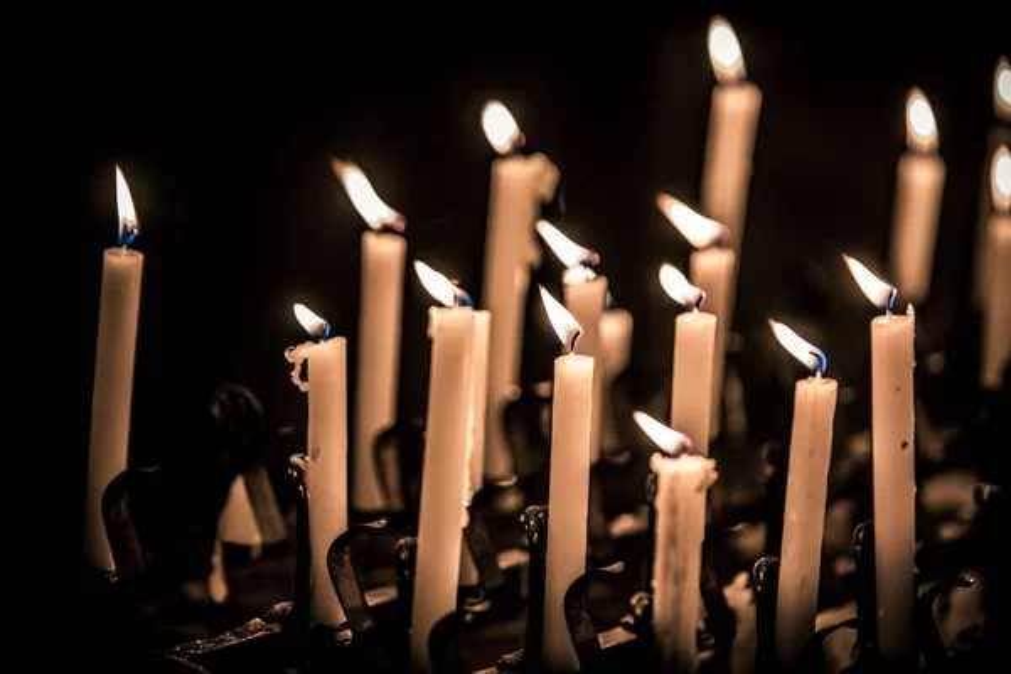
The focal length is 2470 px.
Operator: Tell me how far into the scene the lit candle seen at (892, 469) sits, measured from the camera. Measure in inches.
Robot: 34.5 inches.
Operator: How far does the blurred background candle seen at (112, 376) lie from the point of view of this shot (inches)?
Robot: 36.7 inches.
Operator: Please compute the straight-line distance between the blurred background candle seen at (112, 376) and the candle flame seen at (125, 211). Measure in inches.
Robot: 2.8 inches.
